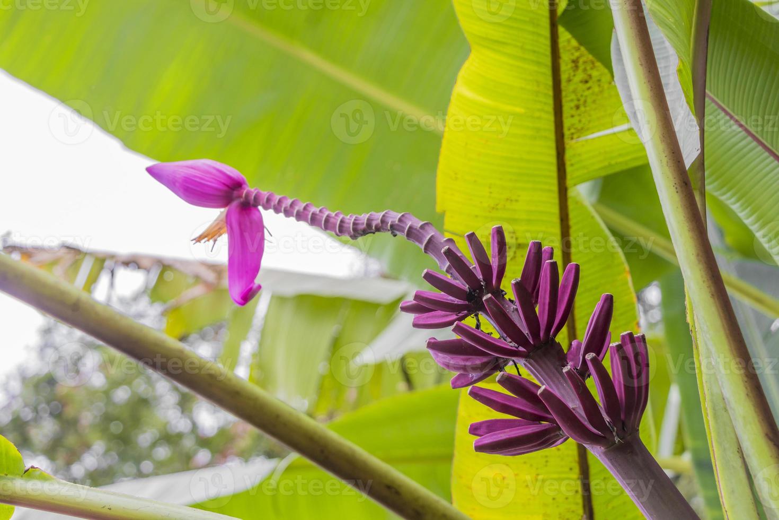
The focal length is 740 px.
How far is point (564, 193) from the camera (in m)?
1.221
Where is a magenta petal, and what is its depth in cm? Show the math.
Location: (244, 250)
Edge pixels: (243, 305), (245, 204)
Size in pixels = √((245 - 243)² + (305 - 204)²) = 101 px
Physical size ≈ 12.5 cm
Depth = focal length · physical size / size in pixels = 740 · 12.5 / 101 = 91.6 cm
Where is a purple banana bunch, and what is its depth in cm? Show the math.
Location: (502, 312)
Edge pixels: (400, 307), (611, 313)
Size in pixels = √((611 - 400)² + (313 - 307)²) = 211 px
Physical size ≈ 21.4 cm
Depth = focal length · physical size / size in pixels = 740 · 21.4 / 211 = 75.1 cm
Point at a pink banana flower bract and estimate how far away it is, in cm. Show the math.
Location: (229, 222)
Edge pixels: (188, 161), (260, 287)
Size in pixels = √((260 - 188)² + (287 - 161)²) = 145 px
Physical size ≈ 18.2 cm
Depth = focal length · physical size / size in pixels = 740 · 18.2 / 145 = 92.9 cm
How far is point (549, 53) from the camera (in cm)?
125.6
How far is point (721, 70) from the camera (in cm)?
117.1
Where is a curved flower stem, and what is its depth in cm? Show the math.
Location: (358, 223)
Edge pixels: (245, 196), (457, 247)
Size in pixels = √((457 - 245)² + (247 - 196)²) = 218 px
Physical size ≈ 23.4 cm
Depth = focal length · physical size / size in pixels = 740 · 23.4 / 218 = 79.4 cm
